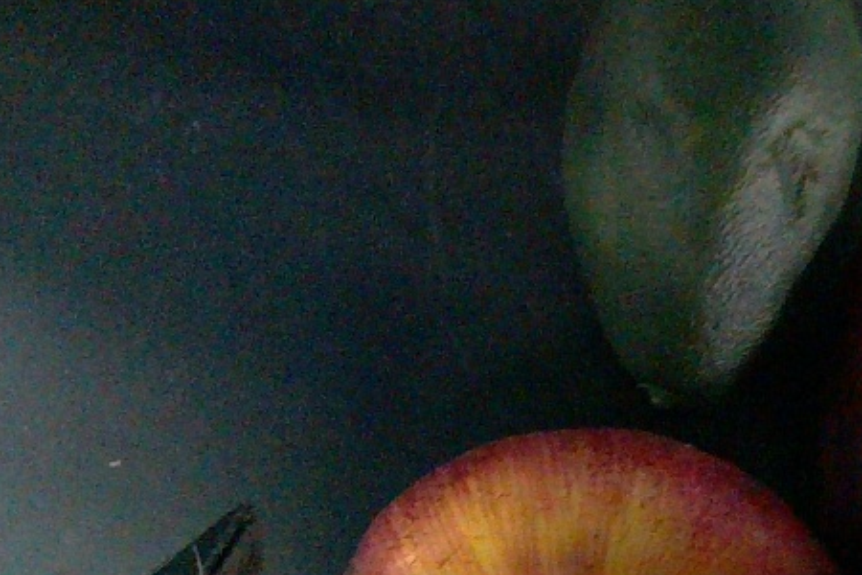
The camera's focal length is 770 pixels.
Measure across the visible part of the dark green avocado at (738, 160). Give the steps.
True size: about 5.1 cm
Edge pixels: (564, 148), (852, 168)
Size in the image = sqrt((852 - 564)^2 + (168 - 148)^2) = 289 px
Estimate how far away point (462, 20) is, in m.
0.182
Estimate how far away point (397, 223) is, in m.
0.168
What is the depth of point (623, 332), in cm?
14.0
